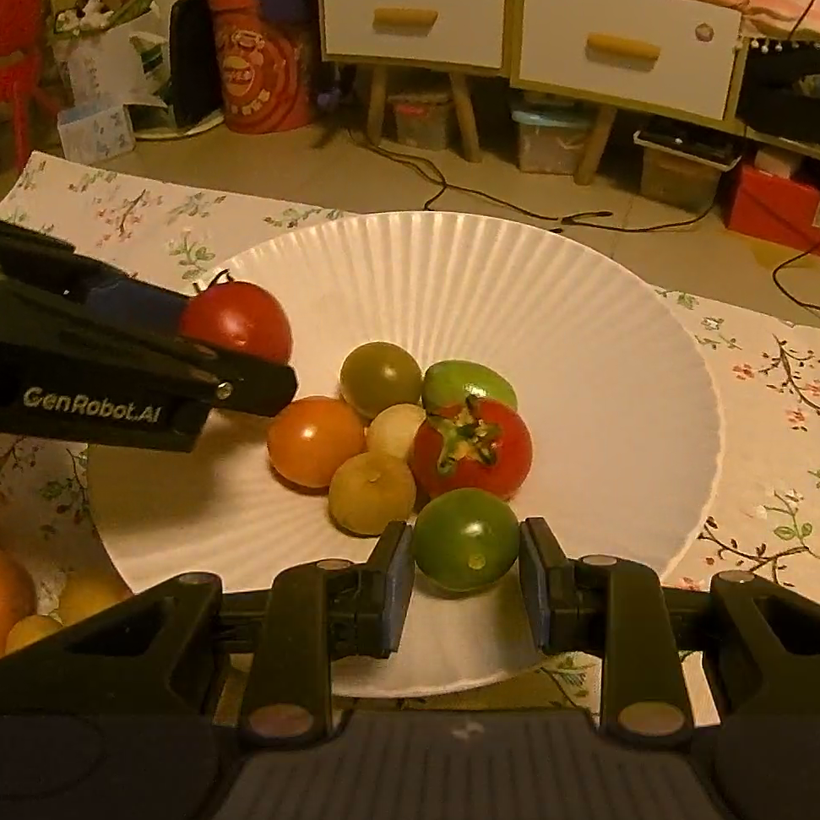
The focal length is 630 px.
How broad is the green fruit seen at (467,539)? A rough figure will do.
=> 2 cm
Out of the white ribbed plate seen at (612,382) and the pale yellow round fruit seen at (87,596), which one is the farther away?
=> the white ribbed plate
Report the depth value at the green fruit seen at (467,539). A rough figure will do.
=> 12 cm
